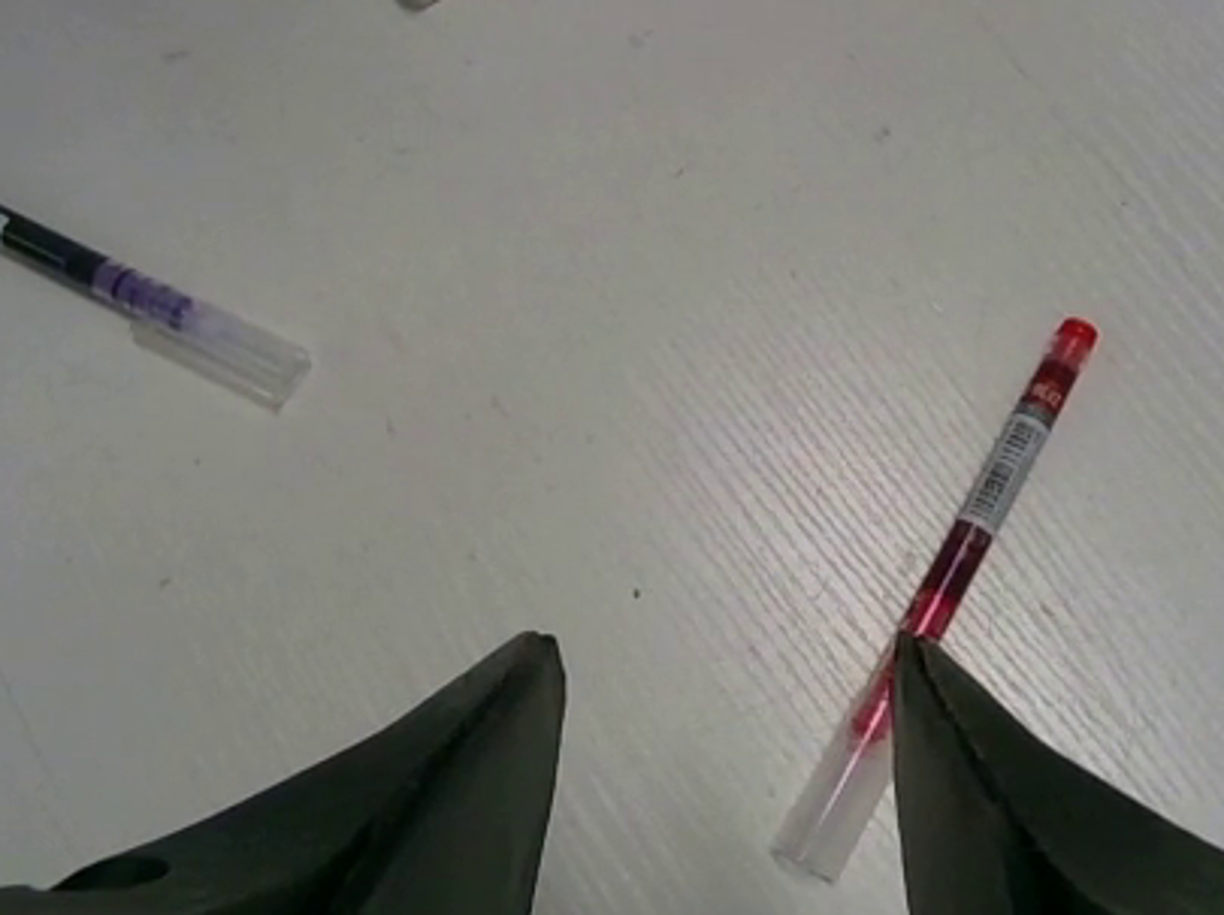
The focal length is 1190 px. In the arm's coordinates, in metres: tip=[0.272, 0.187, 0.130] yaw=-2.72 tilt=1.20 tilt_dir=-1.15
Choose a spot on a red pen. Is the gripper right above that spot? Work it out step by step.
Red pen: pixel (823, 825)
Spot straight below the gripper: (745, 771)
Offset right in the image ≈ 0.018 m
Offset up in the image ≈ -0.011 m
Image right, in the arm's axes = (cos(yaw), sin(yaw)) = (cos(-2.72), sin(-2.72)) = (-0.912, -0.409)
Image up, in the arm's axes = (-sin(yaw), cos(yaw)) = (0.409, -0.912)
Move = offset right · image right + offset up · image up = 0.018 · (-0.912, -0.409) + (-0.011) · (0.409, -0.912) = (-0.021, 0.003) m
Goal = tip + move = (0.272, 0.187) + (-0.021, 0.003) = (0.251, 0.190) m
Length of the move = √((-0.021)² + 0.003²) = 0.021 m
Lined up (within 0.02 m)? 0.021 ≥ 0.02, so no
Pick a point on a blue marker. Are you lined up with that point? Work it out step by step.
Blue marker: pixel (173, 321)
Spot straight below the gripper: (745, 771)
Offset right in the image ≈ -0.140 m
Offset up in the image ≈ 0.106 m
Image right, in the arm's axes = (cos(yaw), sin(yaw)) = (cos(-2.72), sin(-2.72)) = (-0.912, -0.409)
Image up, in the arm's axes = (-sin(yaw), cos(yaw)) = (0.409, -0.912)
Move = offset right · image right + offset up · image up = -0.140 · (-0.912, -0.409) + 0.106 · (0.409, -0.912) = (0.171, -0.039) m
Goal = tip + move = (0.272, 0.187) + (0.171, -0.039) = (0.443, 0.148) m
Length of the move = √(0.171² + (-0.039)²) = 0.175 m
Lined up (within 0.02 m)? 0.175 ≥ 0.02, so no
